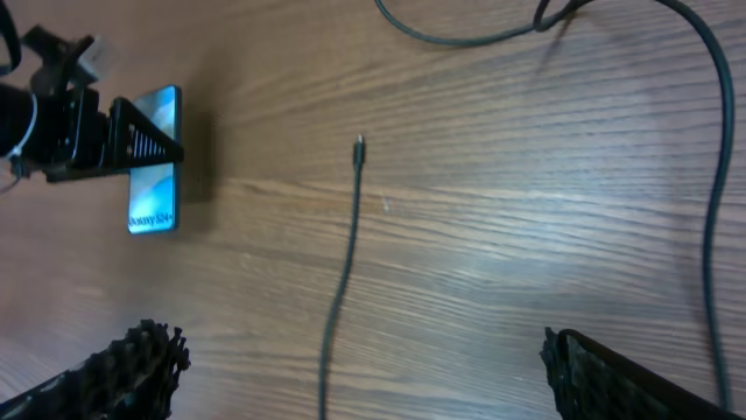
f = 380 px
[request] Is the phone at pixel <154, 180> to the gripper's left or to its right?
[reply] Left, I think.
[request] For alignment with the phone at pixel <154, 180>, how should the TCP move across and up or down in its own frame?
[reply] Go 0.230m left and 0.068m down.
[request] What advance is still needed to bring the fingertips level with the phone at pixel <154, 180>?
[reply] Approx. 0.302m.
